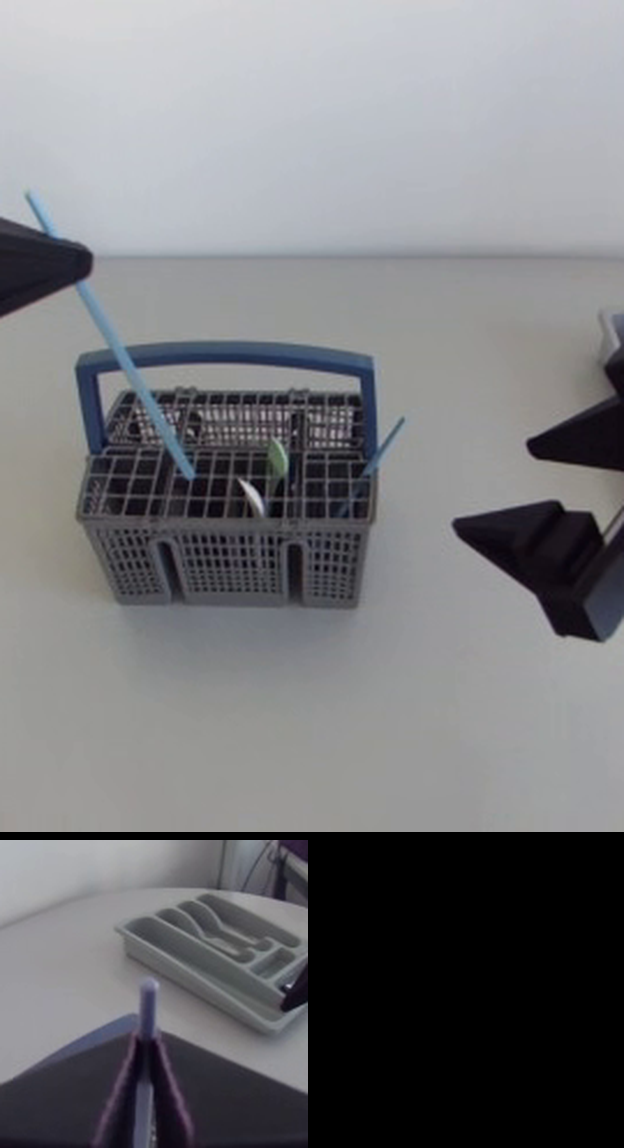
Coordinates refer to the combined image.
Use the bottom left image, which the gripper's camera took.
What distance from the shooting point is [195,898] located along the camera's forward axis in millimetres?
913

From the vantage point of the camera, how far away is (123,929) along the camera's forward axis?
0.762 m

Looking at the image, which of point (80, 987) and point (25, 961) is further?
point (25, 961)

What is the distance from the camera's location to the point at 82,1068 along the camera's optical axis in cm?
7.5

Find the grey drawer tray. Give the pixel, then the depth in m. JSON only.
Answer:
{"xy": [218, 953], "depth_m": 0.734}

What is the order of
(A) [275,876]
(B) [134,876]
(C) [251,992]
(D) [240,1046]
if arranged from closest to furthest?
(D) [240,1046], (C) [251,992], (B) [134,876], (A) [275,876]

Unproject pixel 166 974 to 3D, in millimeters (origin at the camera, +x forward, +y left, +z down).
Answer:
(740, -21, -34)

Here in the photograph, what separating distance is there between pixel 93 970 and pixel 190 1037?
0.755 ft

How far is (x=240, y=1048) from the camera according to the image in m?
0.613

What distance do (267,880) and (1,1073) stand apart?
54.98 inches

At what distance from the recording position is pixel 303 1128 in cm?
4.6

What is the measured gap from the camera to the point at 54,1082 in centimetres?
6.6

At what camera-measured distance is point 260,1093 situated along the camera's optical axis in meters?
0.062

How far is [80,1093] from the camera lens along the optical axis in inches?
2.45

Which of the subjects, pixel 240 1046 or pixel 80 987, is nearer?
pixel 240 1046

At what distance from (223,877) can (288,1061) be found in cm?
67.1

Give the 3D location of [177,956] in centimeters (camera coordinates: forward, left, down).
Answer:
(80.0, -4.4, -7.2)

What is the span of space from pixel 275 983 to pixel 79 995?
1.088 ft
